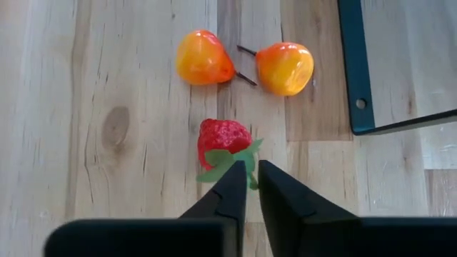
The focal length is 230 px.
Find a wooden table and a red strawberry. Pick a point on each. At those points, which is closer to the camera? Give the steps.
Wooden table: pixel (86, 107), depth ≈ 15.0 cm
Red strawberry: pixel (223, 139), depth ≈ 12.0 cm
Comparison: 12.0 < 15.0
Answer: red strawberry
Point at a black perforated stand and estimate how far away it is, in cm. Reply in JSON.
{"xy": [400, 57], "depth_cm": 15.6}
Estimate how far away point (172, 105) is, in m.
0.15
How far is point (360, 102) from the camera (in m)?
0.15
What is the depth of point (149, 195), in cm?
14.3
